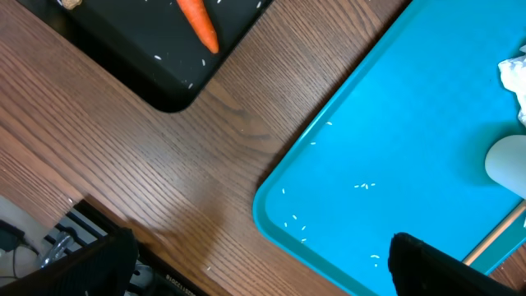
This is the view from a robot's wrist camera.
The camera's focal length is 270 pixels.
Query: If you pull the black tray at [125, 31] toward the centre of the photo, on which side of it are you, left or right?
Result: right
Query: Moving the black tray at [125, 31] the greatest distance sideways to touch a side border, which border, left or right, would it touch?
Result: right
